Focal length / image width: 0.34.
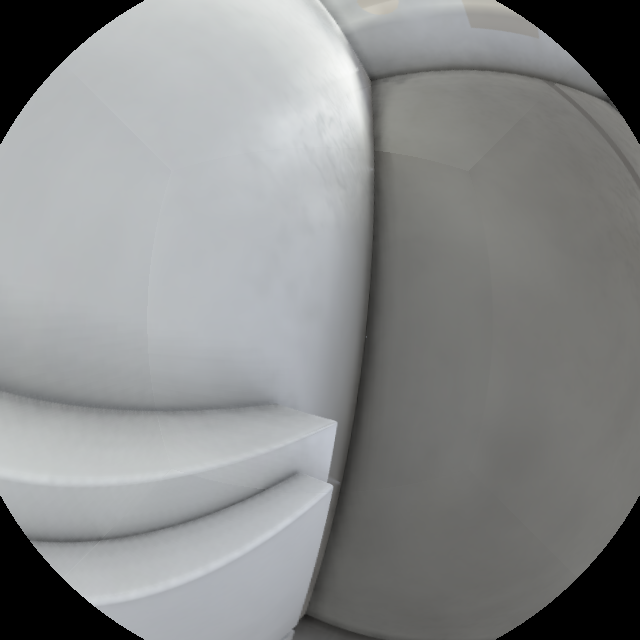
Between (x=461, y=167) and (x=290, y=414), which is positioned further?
(x=461, y=167)

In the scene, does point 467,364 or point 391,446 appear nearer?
point 467,364

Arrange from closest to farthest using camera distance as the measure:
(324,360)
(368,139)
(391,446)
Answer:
1. (324,360)
2. (391,446)
3. (368,139)

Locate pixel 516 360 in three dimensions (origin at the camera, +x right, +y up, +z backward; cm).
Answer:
(25.7, -5.3, -20.3)

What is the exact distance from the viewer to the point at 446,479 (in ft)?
0.687

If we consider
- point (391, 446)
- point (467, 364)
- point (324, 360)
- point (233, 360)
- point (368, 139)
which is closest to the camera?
point (233, 360)

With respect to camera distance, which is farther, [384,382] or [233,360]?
[384,382]

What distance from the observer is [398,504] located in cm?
22.9

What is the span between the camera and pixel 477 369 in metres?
0.230

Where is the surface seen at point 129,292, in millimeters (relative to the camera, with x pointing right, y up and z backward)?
(-79, 11, -67)

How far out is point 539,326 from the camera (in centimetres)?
19.2

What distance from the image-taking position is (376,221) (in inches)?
13.83

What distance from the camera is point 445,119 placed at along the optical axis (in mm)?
313

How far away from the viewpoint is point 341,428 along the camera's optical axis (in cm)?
26.1

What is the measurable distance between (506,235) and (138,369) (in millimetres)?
426

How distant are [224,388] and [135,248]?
0.284 feet

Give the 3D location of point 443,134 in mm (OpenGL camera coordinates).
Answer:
(277, 416, -311)

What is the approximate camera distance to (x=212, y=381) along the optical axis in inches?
4.17

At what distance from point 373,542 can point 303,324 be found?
37.8 cm

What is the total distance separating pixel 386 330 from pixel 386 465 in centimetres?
19.9

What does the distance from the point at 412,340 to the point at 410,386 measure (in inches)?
2.49

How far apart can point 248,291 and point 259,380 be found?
2.29 inches

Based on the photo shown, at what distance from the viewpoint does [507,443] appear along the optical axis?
0.181 metres
